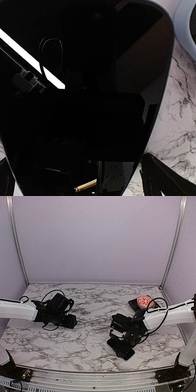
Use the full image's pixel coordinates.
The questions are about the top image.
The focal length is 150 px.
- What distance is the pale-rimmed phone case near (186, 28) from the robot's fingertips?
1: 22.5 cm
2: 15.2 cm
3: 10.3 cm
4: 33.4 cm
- 3
